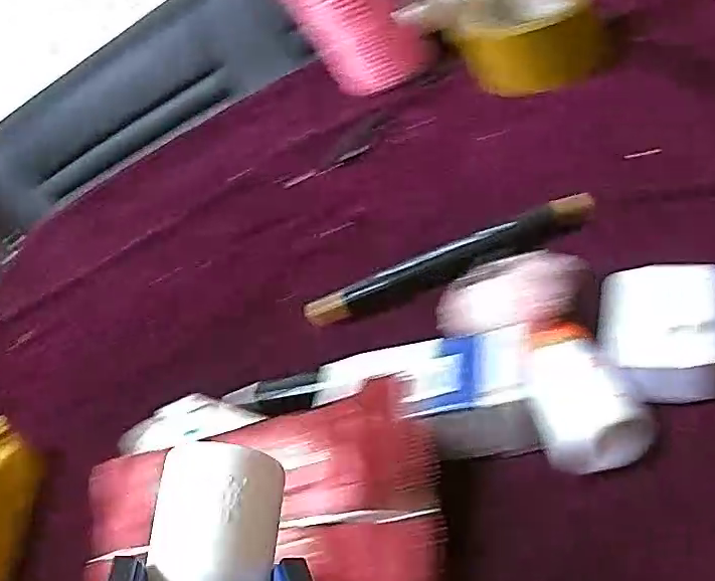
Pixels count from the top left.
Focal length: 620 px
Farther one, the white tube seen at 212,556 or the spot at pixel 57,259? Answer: the spot at pixel 57,259
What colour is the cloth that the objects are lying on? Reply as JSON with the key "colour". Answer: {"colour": "maroon"}
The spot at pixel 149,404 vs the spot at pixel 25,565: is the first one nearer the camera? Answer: no
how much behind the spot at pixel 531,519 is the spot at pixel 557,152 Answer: 157 millimeters
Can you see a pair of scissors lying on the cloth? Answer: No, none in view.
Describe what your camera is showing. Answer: A blurry view of a cloth-covered surface with a dark stick with tan ends, several white containers, a red package and a roll of tape, with a white cylinder at your gripper.
